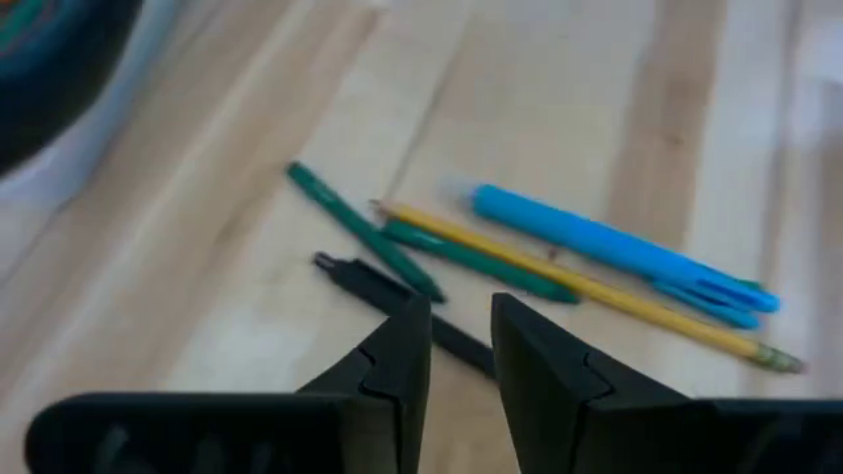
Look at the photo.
In the pointing direction, the distance still to close between the jaws and the green pen at (320, 192) is 0.08 m.
In the pointing direction, the distance still to close between the jaws and the blue marker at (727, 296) is 0.06 m.
In the pointing direction, the distance still to close between the jaws and the black pen at (356, 277) is 0.06 m.
I need to move sideways to line up with the blue marker, and the move is 0.12 m right.
